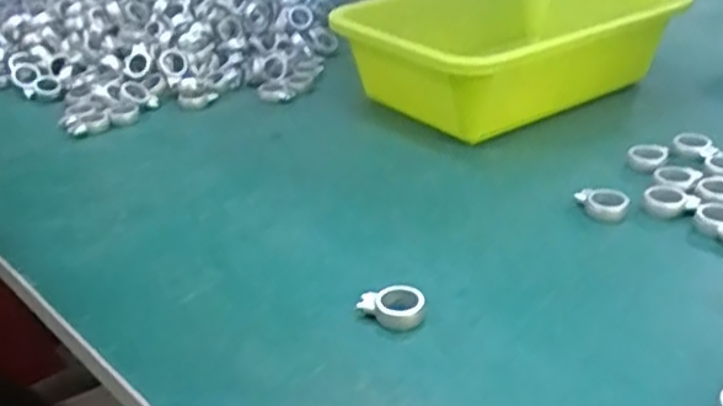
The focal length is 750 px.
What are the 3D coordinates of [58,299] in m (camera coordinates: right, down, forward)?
(-0.170, 0.054, 0.423)

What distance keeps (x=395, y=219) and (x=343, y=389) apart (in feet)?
0.52

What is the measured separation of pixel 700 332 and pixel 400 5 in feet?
1.35

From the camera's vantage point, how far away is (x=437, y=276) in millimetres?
422

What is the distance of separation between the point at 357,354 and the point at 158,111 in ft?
1.25

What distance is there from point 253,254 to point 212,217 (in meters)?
0.06

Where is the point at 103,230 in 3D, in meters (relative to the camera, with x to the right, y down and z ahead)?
(-0.165, 0.018, 0.481)

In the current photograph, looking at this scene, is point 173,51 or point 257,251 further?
point 173,51

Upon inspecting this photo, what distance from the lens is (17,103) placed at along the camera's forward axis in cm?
68.2

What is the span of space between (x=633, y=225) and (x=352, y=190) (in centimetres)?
18.4

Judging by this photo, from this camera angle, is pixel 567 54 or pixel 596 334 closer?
pixel 596 334

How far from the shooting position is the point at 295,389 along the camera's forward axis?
13.81 inches

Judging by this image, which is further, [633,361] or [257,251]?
[257,251]

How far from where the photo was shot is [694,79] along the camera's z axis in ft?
2.18

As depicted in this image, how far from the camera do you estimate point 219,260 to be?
44.7cm

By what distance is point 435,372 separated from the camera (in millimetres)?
358

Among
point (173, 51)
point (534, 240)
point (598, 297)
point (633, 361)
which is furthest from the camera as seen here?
point (173, 51)

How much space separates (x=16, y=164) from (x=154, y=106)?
0.519 ft

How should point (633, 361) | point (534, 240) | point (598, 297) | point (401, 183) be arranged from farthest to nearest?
point (401, 183)
point (534, 240)
point (598, 297)
point (633, 361)

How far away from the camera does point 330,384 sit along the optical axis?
0.35 meters

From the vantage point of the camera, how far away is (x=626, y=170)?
523mm

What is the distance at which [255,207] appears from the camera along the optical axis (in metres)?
0.51

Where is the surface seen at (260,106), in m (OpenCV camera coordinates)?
(-0.090, -0.086, 0.668)
